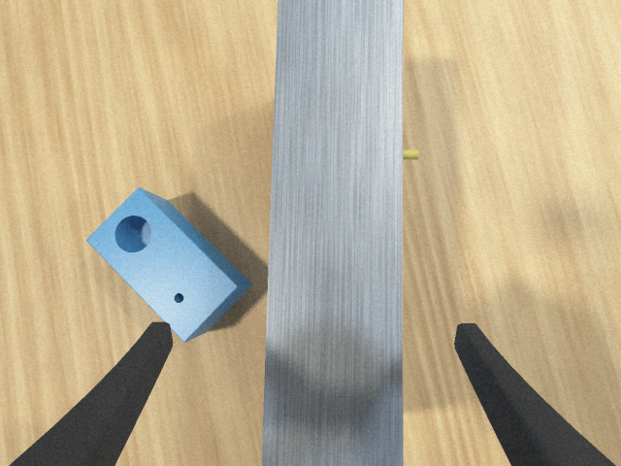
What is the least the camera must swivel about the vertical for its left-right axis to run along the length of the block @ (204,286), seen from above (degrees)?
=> 44
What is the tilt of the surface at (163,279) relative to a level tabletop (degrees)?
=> 0
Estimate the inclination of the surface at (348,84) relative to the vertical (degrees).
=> 90
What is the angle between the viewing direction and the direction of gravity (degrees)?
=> 7
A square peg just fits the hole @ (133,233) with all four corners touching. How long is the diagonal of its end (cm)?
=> 2.1
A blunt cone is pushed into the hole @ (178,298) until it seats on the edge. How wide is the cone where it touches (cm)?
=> 0.5
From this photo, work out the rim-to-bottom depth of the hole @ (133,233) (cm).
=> 1.7
